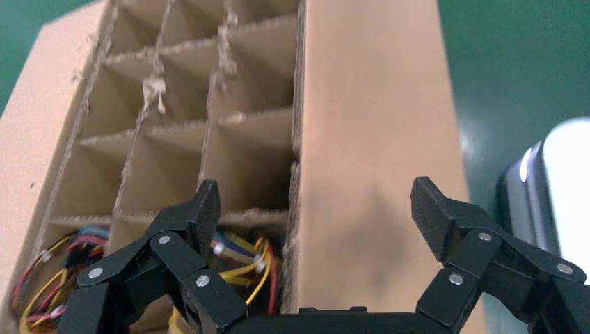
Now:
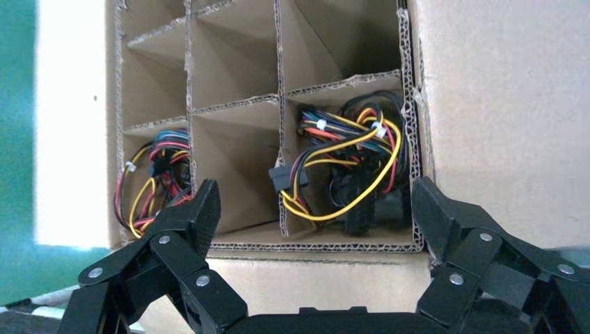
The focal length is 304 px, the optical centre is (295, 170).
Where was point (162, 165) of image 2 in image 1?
[80, 257]
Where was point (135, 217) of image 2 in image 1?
[32, 310]
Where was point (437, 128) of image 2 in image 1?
[304, 269]
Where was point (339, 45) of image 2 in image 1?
[270, 166]
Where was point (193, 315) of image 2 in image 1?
on the gripper
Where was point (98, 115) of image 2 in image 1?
[30, 201]
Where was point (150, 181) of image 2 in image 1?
[62, 272]
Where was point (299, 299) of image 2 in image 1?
out of view
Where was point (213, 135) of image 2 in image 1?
[135, 236]
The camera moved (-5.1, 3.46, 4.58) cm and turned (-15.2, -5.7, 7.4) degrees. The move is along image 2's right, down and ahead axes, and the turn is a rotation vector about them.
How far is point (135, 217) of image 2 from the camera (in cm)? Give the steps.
Match in image 1: (32, 310)
Lens distortion: small
Corrected for the turn = (32, 310) rotated by (15.2, 5.7, -7.4) degrees = (112, 240)
Parallax in x = 112 - 135 = -23 px
Pixels from centre = 112 - 295 = -183 px
Depth = (focal length × move right - pixels from centre × move ahead) / parallax = (304 × (-5.1) - (-183) × 4.58) / (-23) = (-1550.4 - (-838.14)) / (-23) = -712.26 / (-23) = 31.0 cm
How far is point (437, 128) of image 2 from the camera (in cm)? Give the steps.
Match in image 1: (304, 269)
Lens distortion: small
Corrected for the turn = (304, 269) rotated by (15.2, 5.7, -7.4) degrees = (341, 182)
Parallax in x = 341 - 437 = -96 px
Pixels from centre = 341 - 295 = 46 px
Depth = (focal length × move right - pixels from centre × move ahead) / parallax = (304 × (-5.1) - 46 × 4.58) / (-96) = (-1550.4 - 210.68) / (-96) = -1761.08 / (-96) = 18.3 cm
